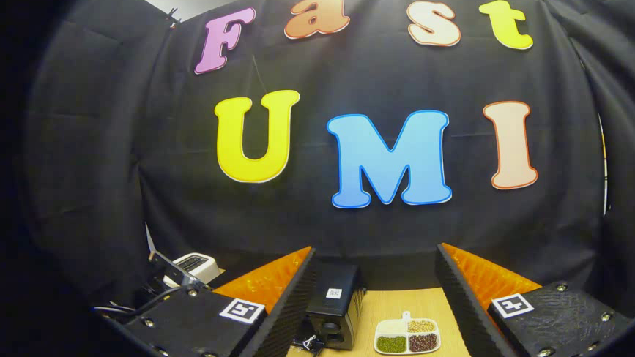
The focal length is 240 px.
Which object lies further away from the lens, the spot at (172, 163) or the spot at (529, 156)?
The spot at (172, 163) is further.

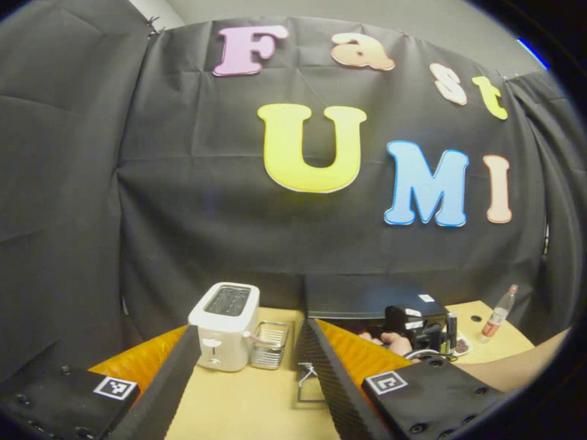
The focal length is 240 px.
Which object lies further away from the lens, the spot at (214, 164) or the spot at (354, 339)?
The spot at (214, 164) is further.

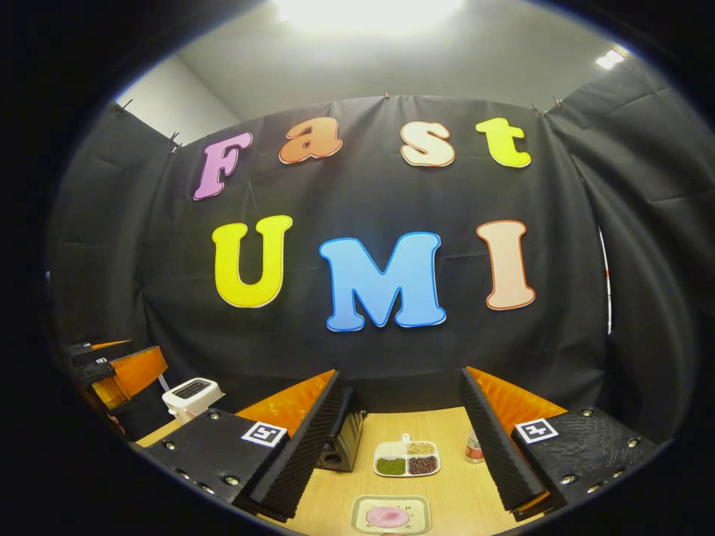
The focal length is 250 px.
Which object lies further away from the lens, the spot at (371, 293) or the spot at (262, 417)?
The spot at (371, 293) is further.

